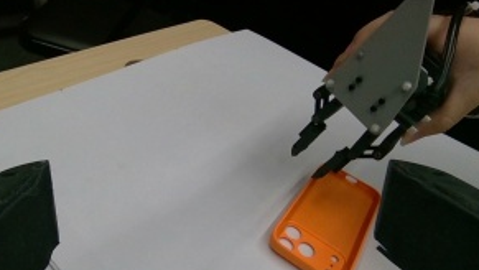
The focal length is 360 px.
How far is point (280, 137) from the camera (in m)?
0.450
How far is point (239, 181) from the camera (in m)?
0.378
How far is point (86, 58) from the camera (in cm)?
52.6
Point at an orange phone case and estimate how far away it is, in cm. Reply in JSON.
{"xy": [318, 236], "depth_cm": 34.4}
